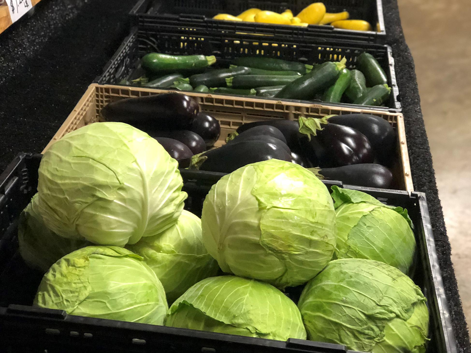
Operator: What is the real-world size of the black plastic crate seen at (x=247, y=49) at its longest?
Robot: 0.62 meters.
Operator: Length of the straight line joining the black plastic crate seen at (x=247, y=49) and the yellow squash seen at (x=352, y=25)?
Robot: 0.33 meters.
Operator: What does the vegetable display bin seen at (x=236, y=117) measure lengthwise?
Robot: 0.61 meters.
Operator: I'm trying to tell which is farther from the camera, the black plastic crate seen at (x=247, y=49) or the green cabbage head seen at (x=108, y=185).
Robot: The black plastic crate.
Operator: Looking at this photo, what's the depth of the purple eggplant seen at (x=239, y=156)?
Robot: 1.06 meters.
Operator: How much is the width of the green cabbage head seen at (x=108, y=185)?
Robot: 0.19 meters.
